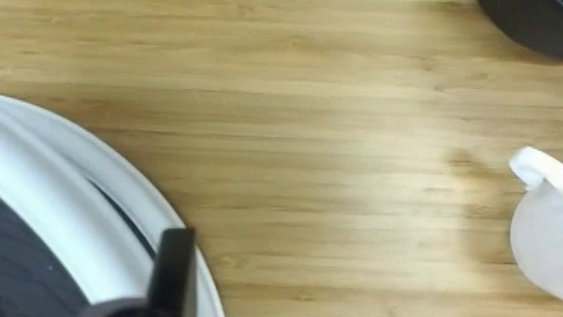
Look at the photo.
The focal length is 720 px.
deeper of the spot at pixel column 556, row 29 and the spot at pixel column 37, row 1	the spot at pixel column 37, row 1
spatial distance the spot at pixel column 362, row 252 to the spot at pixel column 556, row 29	15 centimetres
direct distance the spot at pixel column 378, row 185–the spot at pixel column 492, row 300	9 centimetres
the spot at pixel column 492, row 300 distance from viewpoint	38 centimetres
